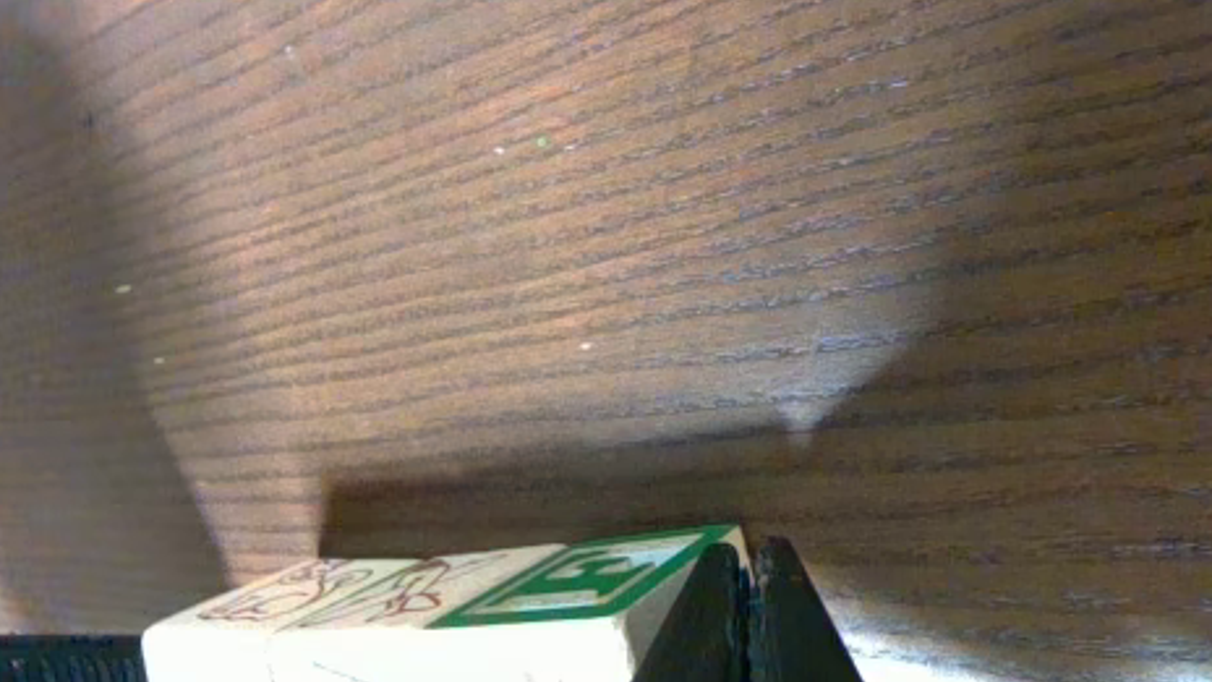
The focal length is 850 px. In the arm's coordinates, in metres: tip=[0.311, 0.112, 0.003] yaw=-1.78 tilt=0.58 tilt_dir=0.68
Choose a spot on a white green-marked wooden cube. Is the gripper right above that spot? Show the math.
White green-marked wooden cube: pixel (445, 667)
Spot straight below the gripper: (782, 569)
Error right in the picture ~ -0.028 m
Error up in the picture ~ -0.006 m
Picture right, in the arm's axes = (cos(yaw), sin(yaw)) = (cos(-1.78), sin(-1.78)) = (-0.208, -0.978)
Picture up, in the arm's axes = (-sin(yaw), cos(yaw)) = (0.978, -0.208)
Move = error right * picture right + error up * picture up = -0.028 * (-0.208, -0.978) + (-0.006) * (0.978, -0.208) = (0.000, 0.029) m
New position = tip + move = (0.311, 0.112) + (0.000, 0.029) = (0.311, 0.141) m
Length of the move = sqrt(0.000**2 + 0.029**2) = 0.029 m
Lined up (within 0.02 m)? 0.029 >= 0.02, so no
